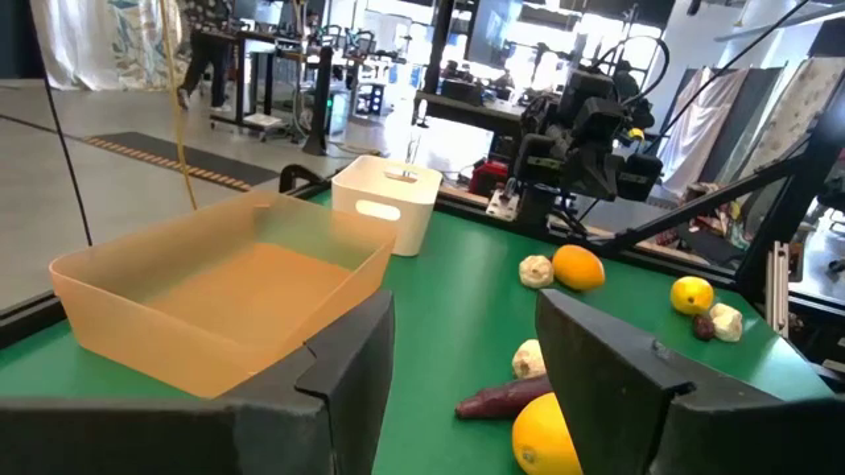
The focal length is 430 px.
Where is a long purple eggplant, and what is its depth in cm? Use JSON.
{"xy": [497, 403], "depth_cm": 33.2}
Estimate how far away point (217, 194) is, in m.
2.991
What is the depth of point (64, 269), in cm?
30.8
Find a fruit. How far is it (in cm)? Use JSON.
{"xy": [578, 269], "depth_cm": 57.8}
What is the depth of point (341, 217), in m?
0.505
